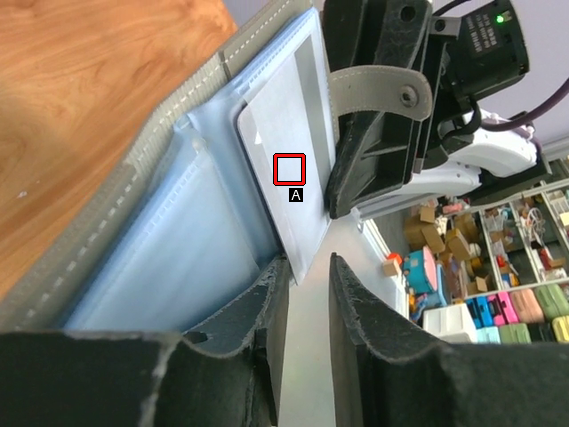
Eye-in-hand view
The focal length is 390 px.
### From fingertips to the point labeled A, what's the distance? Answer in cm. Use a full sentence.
The point labeled A lies roughly 4.0 cm from the fingertips.

